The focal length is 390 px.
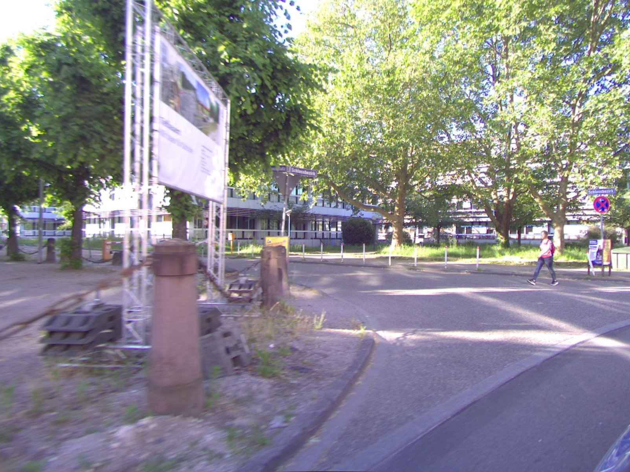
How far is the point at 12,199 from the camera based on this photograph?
18.0m

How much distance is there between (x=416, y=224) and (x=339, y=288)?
5810 cm

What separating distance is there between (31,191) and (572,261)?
24755 mm

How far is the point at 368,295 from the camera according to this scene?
9.24m

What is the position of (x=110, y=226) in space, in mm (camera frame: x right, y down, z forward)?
(-21684, -928, 42307)

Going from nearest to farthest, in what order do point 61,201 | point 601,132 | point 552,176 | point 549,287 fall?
point 549,287
point 61,201
point 601,132
point 552,176

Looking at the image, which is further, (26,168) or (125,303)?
(26,168)

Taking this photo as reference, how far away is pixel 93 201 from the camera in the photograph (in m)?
14.2

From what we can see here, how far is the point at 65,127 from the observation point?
24.1 feet

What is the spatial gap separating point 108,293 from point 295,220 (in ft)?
90.7

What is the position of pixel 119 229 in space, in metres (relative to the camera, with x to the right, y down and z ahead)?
(-20.21, -0.61, 41.30)

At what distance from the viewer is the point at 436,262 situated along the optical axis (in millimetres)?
19196

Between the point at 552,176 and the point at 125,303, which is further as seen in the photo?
the point at 552,176

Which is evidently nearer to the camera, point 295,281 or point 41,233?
point 295,281

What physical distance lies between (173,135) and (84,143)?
4.37 metres

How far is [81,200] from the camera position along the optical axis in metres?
13.8

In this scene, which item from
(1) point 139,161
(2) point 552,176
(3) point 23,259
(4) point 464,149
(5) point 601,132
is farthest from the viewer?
(2) point 552,176

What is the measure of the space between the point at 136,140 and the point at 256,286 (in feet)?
8.12

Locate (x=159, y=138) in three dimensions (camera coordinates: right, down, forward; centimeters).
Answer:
(-161, -98, 412)

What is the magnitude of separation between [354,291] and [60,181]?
1096cm

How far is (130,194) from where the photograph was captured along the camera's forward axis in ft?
12.5

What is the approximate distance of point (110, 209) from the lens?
139ft

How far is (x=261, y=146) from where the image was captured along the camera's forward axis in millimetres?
9510
